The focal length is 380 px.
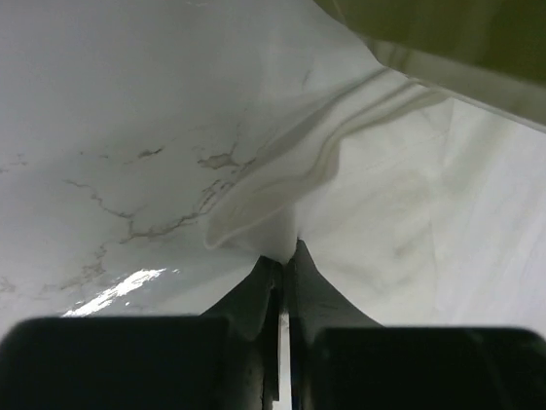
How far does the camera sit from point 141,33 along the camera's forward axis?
0.094 meters

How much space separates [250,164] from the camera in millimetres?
128

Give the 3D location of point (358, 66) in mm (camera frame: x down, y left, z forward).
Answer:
(-48, -30, 132)

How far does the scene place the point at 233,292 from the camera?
94 millimetres

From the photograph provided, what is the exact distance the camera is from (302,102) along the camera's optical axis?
127 millimetres

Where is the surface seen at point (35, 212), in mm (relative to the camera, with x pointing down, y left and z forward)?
(2, 62, 101)

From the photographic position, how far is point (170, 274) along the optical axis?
0.132 m

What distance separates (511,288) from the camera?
342 mm

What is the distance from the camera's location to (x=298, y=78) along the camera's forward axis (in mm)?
122

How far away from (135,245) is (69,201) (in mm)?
24

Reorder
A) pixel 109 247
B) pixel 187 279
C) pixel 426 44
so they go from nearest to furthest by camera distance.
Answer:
pixel 426 44
pixel 109 247
pixel 187 279

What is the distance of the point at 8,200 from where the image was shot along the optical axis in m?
0.097

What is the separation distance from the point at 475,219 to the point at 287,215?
0.156 m

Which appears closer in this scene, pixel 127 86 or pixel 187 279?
pixel 127 86

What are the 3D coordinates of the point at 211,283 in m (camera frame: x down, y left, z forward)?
(0.029, 0.023, 0.144)

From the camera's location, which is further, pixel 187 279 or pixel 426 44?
pixel 187 279

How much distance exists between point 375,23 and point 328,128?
0.050m

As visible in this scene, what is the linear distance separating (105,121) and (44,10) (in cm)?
2.7

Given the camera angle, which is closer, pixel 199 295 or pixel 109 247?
pixel 109 247

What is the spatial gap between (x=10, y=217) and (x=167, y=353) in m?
0.088

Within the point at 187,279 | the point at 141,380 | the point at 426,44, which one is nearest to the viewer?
the point at 141,380

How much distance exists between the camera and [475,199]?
23.1cm

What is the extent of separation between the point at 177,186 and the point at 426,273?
18.0cm
